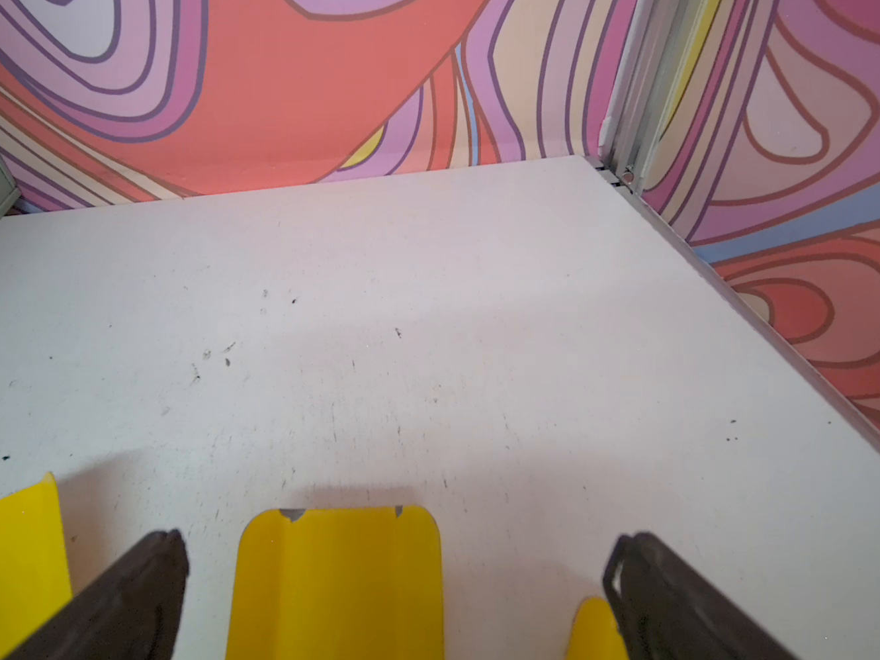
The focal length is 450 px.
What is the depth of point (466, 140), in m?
0.437
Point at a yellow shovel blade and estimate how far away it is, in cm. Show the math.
Pixel: (339, 575)
Edge pixels: (232, 605), (442, 605)
Apparent size = 442 - 232 = 210 px
Physical size ≈ 7.2 cm
Distance = focal length * physical size / apparent size = 450 * 7.2 / 210 = 15.4 cm
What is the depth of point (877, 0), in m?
0.244
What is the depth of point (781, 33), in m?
0.297
